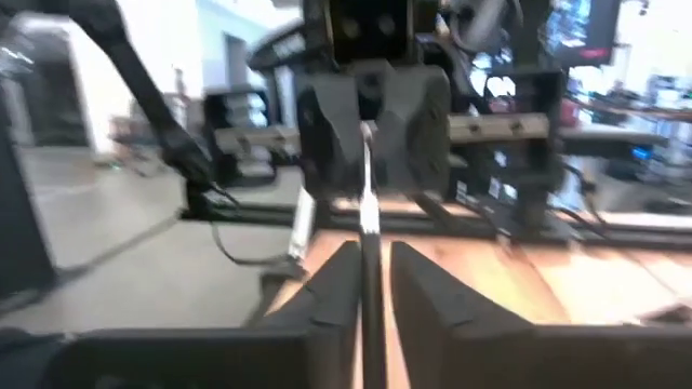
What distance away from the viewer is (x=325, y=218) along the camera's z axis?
62.7 centimetres

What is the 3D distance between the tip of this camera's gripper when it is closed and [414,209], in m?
0.578

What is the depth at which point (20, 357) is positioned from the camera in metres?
0.488

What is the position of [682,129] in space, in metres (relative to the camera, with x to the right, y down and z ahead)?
(3.640, -0.725, 3.733)

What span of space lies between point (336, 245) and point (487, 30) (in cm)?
36.4

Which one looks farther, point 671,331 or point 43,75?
point 43,75

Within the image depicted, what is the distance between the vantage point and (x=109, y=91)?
456.7 centimetres

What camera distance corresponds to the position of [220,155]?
0.667 ft

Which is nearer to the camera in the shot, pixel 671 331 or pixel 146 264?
pixel 671 331

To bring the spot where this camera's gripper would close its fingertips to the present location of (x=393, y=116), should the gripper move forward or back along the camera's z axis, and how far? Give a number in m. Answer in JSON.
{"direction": "forward", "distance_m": 0.037}

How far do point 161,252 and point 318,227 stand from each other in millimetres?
2162

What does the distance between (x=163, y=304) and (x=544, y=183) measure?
6.102ft

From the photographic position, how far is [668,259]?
0.515m

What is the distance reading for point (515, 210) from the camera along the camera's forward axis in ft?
1.945

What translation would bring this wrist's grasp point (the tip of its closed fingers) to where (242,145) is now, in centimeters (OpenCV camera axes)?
(-6.8, -4.8, 9.1)

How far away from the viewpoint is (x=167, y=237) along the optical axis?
2638mm

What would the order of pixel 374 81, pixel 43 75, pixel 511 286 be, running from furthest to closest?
1. pixel 43 75
2. pixel 511 286
3. pixel 374 81

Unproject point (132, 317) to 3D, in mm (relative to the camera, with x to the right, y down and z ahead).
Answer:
(-1024, 586, 1695)

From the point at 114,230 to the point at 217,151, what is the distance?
3.084 metres

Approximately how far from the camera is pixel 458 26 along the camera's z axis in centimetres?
32.1

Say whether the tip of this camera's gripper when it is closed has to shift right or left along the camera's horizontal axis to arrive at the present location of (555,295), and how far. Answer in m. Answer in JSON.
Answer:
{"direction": "right", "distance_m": 0.250}

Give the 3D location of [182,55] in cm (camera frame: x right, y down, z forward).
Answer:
(-219.9, -193.1, 477.3)

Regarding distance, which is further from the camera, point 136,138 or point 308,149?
point 136,138

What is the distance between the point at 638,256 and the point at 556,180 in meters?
0.166

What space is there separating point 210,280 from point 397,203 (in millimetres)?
1655

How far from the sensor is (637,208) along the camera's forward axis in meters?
2.252

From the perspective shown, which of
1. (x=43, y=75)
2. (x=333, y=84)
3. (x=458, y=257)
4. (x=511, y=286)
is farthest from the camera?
(x=43, y=75)
